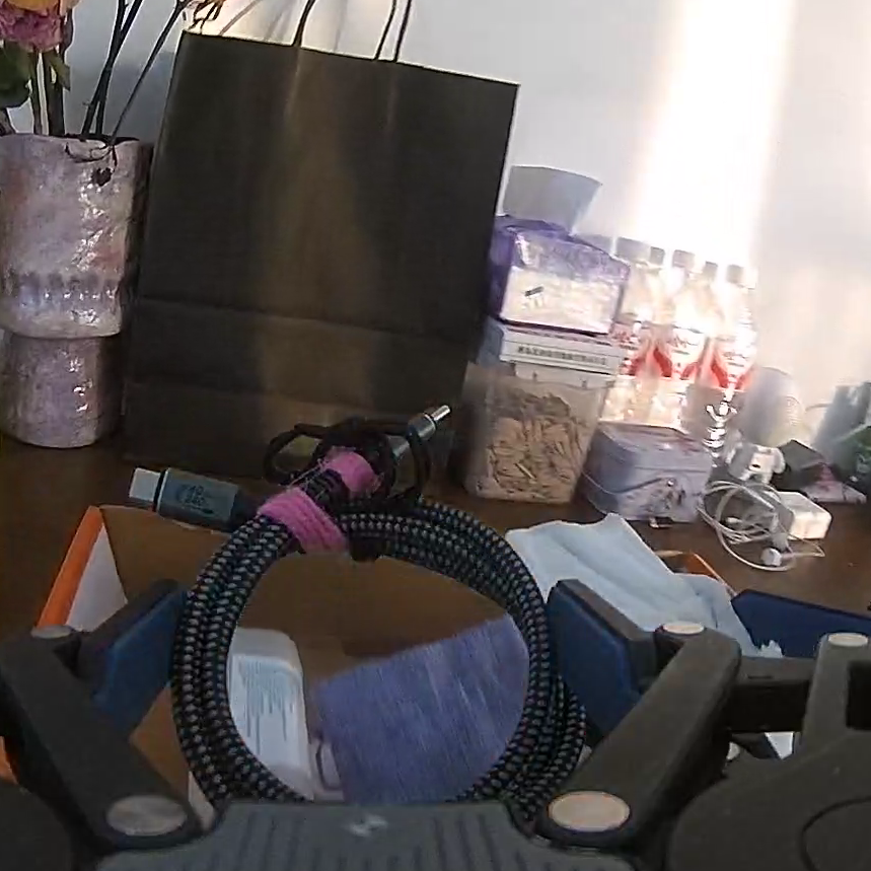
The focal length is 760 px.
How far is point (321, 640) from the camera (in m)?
0.389
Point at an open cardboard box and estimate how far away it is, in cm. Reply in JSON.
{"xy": [92, 574], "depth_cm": 31.9}
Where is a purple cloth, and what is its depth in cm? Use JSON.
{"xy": [427, 706], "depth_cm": 27.1}
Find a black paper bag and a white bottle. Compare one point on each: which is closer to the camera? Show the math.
Black paper bag: pixel (325, 279), depth ≈ 55.7 cm
White bottle: pixel (270, 696), depth ≈ 25.5 cm
Compare the depths: 25.5 < 55.7
Answer: white bottle
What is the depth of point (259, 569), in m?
0.151
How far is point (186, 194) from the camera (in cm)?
52.5
